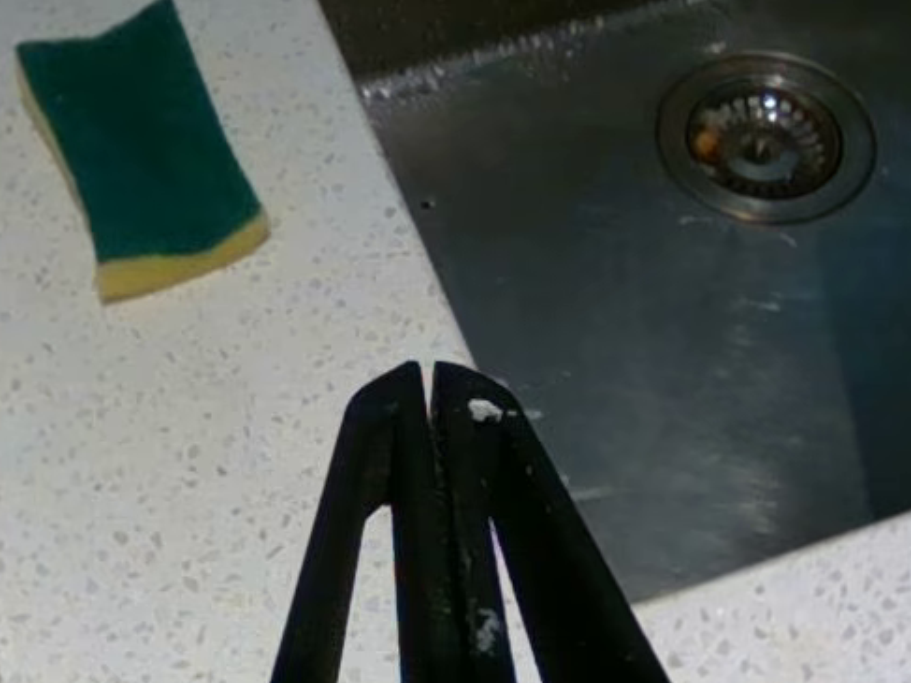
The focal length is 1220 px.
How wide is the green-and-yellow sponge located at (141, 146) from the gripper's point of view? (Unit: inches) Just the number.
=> 2.0
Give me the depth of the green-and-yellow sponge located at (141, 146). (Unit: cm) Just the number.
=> 38.4
